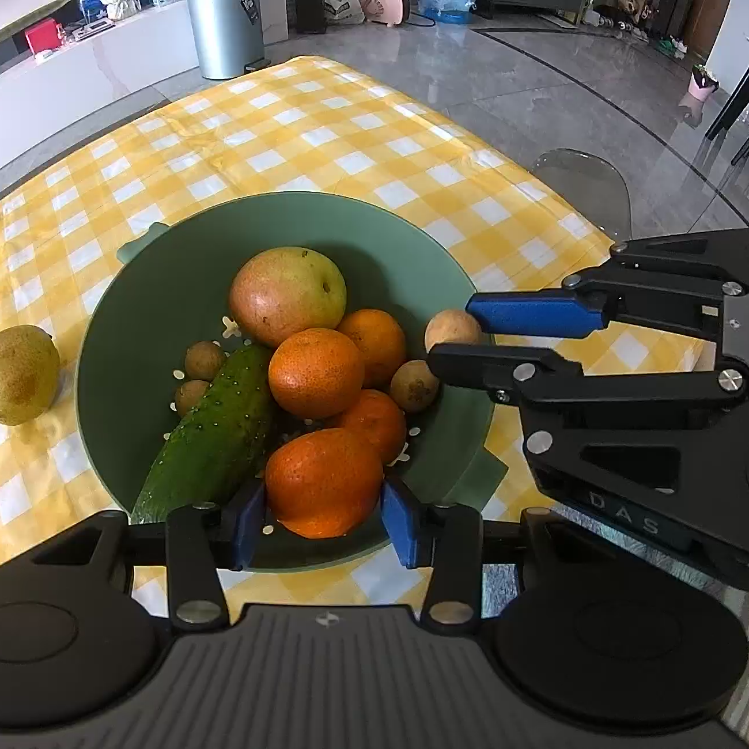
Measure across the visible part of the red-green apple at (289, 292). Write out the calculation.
True size ~ 6.4 cm
Endpoints: (230, 312), (341, 275)
Size in pixels = sqrt((341 - 230)**2 + (312 - 275)**2) = 117 px
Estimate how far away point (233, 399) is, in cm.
18.6
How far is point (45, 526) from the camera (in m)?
0.221
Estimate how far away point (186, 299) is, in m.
0.242
